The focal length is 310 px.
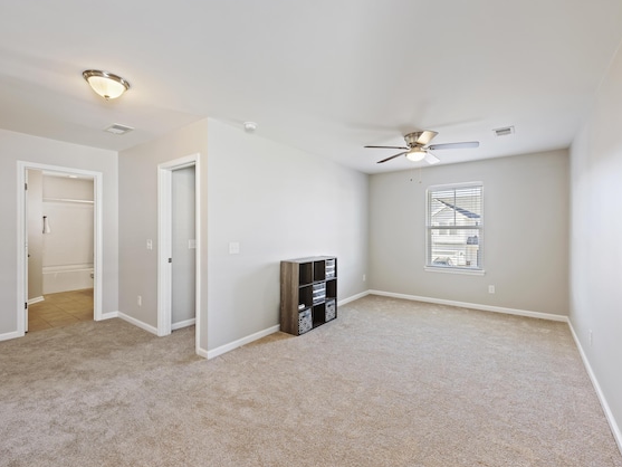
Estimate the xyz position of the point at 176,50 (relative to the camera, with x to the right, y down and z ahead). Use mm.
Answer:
(-878, -1199, 2048)

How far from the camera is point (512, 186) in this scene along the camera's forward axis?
4782 mm

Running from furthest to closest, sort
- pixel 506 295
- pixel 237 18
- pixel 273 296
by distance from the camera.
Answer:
pixel 506 295, pixel 273 296, pixel 237 18

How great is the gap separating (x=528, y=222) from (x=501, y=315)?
148 centimetres

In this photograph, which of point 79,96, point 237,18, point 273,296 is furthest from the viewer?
point 273,296

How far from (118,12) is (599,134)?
3541mm

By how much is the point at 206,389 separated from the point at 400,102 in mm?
3021

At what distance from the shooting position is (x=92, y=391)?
2549 mm

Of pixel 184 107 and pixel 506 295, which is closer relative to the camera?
pixel 184 107

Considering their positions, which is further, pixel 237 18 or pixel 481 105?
pixel 481 105

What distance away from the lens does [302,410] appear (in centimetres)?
229

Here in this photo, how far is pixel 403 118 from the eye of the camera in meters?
3.21

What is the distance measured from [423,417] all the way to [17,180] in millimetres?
5033

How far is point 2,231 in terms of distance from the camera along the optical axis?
3.70 metres

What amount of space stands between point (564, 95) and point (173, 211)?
14.1ft

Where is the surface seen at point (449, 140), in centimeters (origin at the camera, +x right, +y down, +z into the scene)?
(178, -120, 395)

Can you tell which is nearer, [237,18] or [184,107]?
[237,18]

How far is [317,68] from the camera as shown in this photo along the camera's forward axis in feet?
7.38

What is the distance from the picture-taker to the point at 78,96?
2718 mm

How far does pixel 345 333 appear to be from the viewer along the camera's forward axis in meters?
3.97

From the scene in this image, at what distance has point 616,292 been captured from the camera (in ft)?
6.67

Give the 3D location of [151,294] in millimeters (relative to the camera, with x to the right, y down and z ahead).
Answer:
(-2069, 791, 4036)

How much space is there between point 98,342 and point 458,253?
5.39 metres
